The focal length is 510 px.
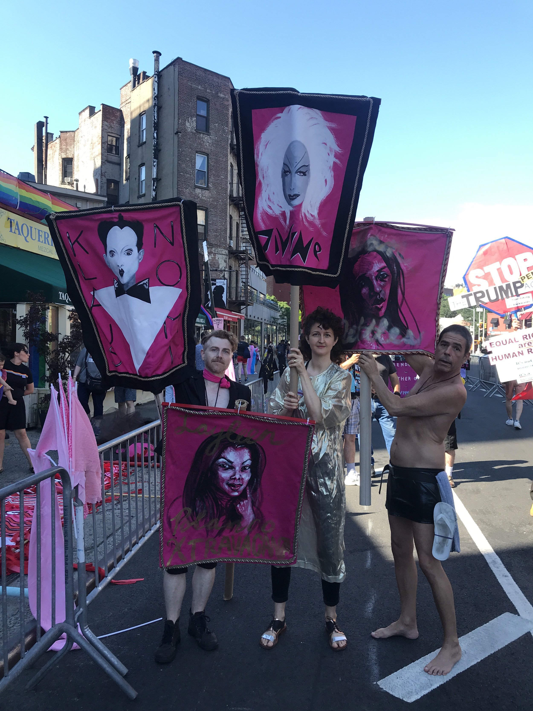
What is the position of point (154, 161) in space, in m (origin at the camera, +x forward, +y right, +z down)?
(32.09, -6.99, -12.13)

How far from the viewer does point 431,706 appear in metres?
2.71

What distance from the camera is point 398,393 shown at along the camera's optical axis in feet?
25.3

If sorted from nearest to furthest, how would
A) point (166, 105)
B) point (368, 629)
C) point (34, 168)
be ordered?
point (368, 629)
point (166, 105)
point (34, 168)

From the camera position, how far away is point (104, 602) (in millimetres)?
3889

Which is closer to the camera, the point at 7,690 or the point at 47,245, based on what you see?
the point at 7,690

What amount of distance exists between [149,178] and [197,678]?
1301 inches

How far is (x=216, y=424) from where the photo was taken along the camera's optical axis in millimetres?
3150

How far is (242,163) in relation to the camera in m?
3.12

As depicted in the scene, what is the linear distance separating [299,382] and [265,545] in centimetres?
107

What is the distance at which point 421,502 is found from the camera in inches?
126

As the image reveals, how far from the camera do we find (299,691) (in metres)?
2.83

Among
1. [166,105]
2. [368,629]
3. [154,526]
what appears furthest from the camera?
[166,105]

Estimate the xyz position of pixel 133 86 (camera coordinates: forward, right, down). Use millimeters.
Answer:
(34562, -8980, -18118)

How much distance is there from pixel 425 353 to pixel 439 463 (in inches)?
29.9

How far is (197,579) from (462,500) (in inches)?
170

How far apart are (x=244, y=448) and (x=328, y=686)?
4.59 feet

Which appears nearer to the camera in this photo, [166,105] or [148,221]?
[148,221]

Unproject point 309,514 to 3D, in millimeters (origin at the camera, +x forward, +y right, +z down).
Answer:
(3371, 284, 1043)

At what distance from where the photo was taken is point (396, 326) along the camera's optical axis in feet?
11.6

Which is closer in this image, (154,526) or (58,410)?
(58,410)

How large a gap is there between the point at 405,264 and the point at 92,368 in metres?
6.75

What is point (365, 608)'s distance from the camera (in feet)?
12.5
